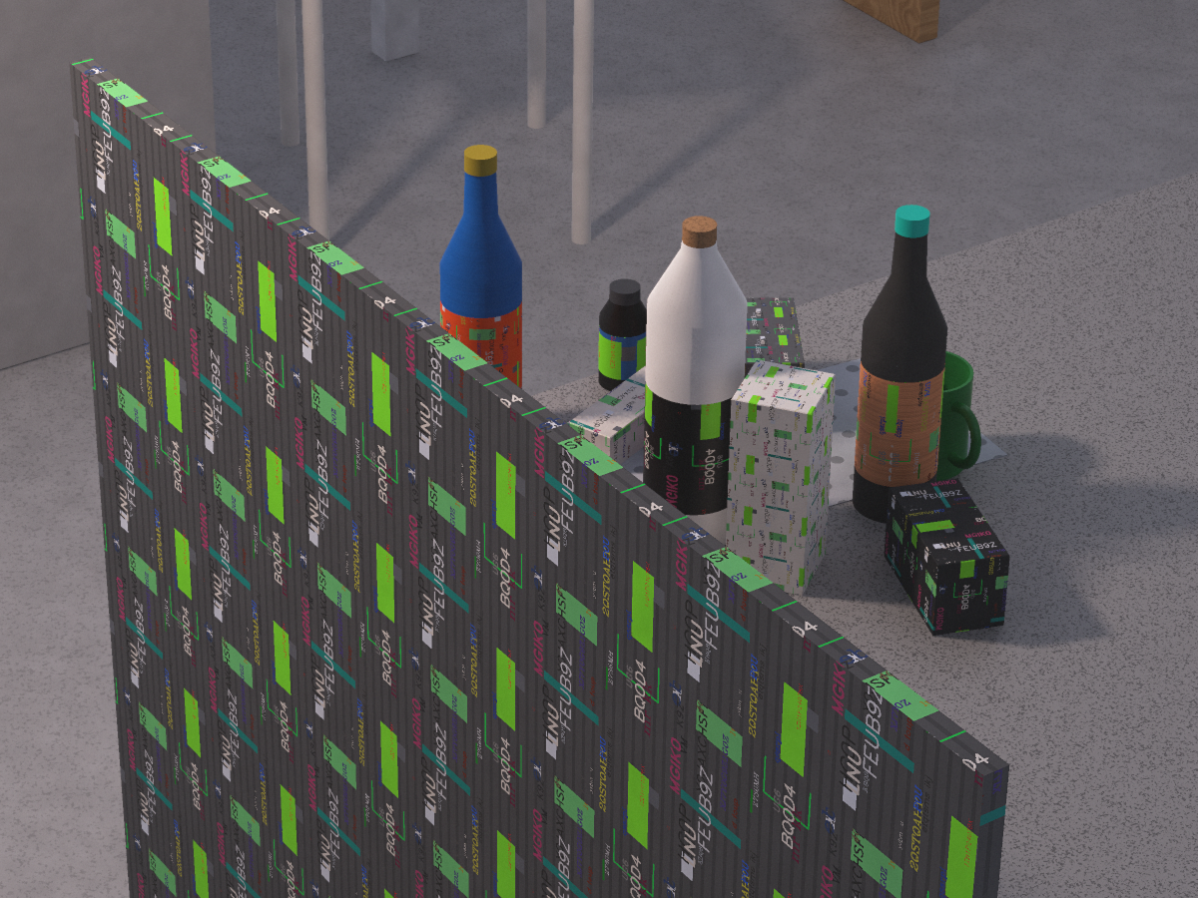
> Depth to the box at 946,557, please. Use m. Reply in plain English.
Approximately 3.04 metres.
> The bottle at 693,377 — depth in m? Reply in plain English.
The bottle at 693,377 sits about 3.08 metres away.
> Say how much deeper the spot at pixel 945,383 sits than the spot at pixel 716,876. Use m. Reply in plain English.
Around 0.88 metres, I think.
> depth from camera for the spot at pixel 770,576
Use m. Reply in plain English.
Its depth is about 3.12 metres.
